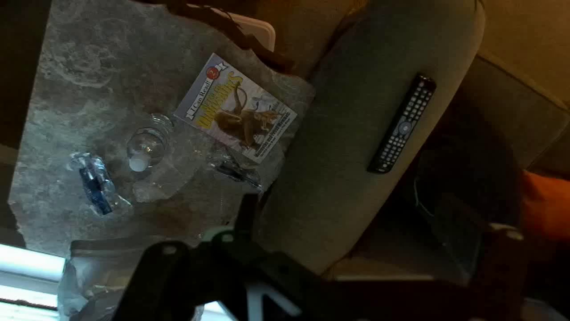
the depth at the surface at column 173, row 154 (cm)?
~72.5 cm

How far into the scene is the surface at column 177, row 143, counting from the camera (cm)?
~72.7 cm

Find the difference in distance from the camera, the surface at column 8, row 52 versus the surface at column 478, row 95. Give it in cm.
~27.2 cm

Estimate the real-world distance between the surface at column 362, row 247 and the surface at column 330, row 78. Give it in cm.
~44.6 cm

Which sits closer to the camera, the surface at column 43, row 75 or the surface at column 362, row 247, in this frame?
The surface at column 43, row 75

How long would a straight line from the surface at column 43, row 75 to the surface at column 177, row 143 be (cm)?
~27.9 cm

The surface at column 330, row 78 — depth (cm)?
~71.7 cm

